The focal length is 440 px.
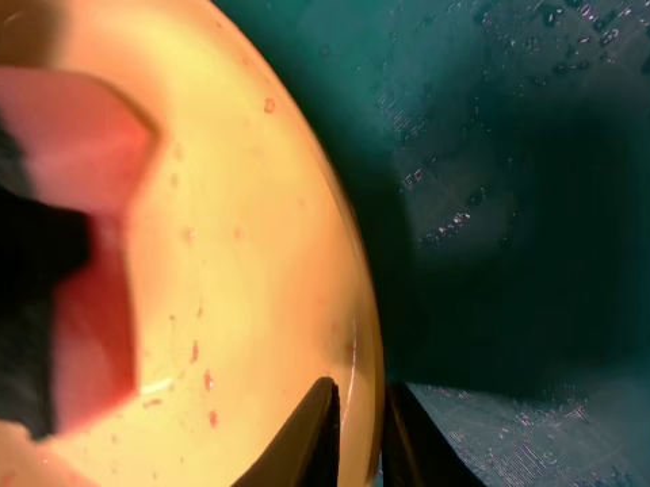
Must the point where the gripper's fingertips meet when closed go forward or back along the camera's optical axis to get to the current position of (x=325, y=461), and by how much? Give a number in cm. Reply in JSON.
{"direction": "back", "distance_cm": 2.0}

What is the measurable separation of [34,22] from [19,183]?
51 millimetres

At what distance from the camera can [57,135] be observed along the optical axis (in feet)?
0.350

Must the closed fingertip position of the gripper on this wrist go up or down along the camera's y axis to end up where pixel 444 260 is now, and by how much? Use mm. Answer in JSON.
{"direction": "up", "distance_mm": 31}

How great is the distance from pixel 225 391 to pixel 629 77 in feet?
0.382

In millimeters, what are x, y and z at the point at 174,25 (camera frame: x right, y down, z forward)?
(-36, -53, 108)

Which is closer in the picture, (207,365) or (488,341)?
(488,341)

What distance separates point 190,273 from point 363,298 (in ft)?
0.161

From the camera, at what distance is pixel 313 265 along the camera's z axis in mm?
103

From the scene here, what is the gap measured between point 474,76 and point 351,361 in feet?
0.219

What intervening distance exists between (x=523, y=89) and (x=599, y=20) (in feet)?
0.053

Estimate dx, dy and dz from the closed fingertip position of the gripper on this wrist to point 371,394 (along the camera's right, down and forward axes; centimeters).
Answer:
(0.4, 0.0, 0.4)

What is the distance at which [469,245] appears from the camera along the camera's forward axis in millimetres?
92

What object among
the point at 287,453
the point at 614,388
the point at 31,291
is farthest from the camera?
the point at 31,291

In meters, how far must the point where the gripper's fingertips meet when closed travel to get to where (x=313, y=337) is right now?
0.019

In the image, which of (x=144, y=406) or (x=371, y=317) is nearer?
(x=371, y=317)

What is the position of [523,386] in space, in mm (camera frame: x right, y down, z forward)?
(44, 31, 93)

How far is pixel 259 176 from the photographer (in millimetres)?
106

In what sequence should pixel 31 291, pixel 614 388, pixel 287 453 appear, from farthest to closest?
1. pixel 31 291
2. pixel 614 388
3. pixel 287 453

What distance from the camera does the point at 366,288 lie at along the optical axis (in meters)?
0.098

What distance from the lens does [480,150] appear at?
8.7cm

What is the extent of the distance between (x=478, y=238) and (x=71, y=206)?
0.330 feet

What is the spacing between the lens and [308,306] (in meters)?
0.106

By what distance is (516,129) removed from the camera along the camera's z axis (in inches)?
3.26

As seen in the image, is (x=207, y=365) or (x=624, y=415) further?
(x=207, y=365)

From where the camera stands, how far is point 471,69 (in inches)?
3.31

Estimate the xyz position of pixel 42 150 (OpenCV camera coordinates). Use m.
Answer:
(-0.064, -0.021, 0.105)
